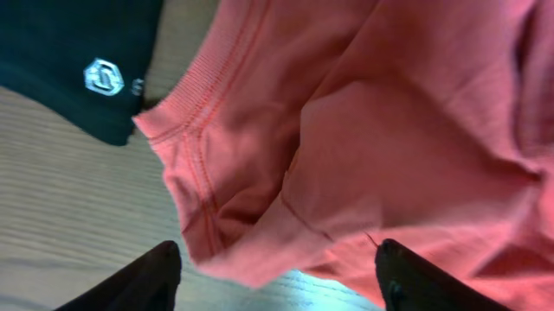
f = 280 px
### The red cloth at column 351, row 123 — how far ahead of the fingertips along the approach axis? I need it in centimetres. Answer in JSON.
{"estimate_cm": 5.8}

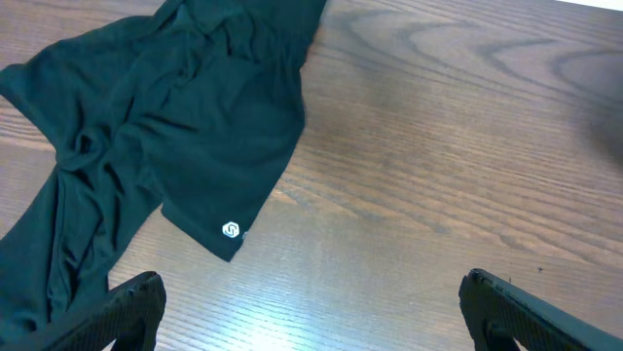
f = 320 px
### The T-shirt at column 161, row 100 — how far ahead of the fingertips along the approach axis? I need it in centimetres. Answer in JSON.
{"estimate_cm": 32.2}

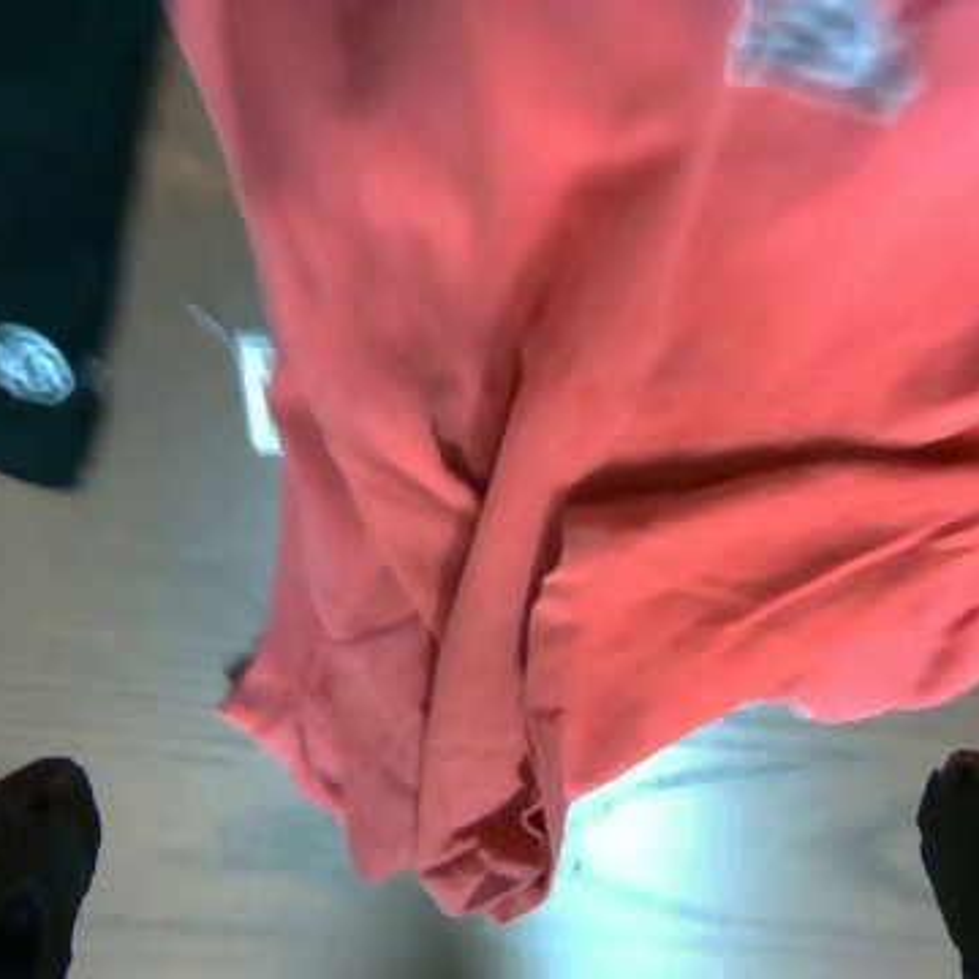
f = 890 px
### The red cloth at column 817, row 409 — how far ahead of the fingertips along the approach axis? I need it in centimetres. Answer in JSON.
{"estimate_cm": 14.2}

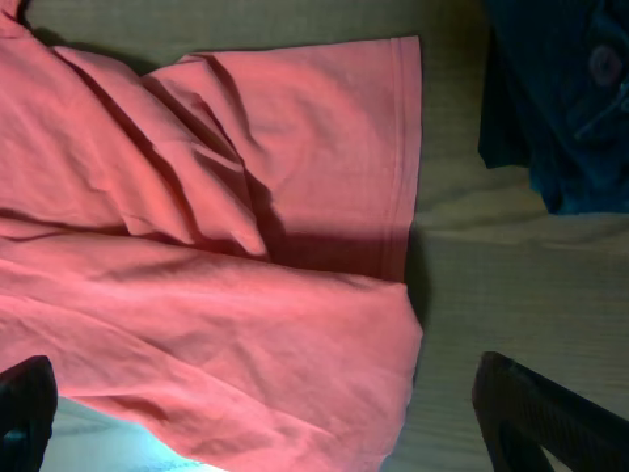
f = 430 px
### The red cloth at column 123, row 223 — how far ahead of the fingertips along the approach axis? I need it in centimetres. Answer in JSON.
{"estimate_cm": 23.6}

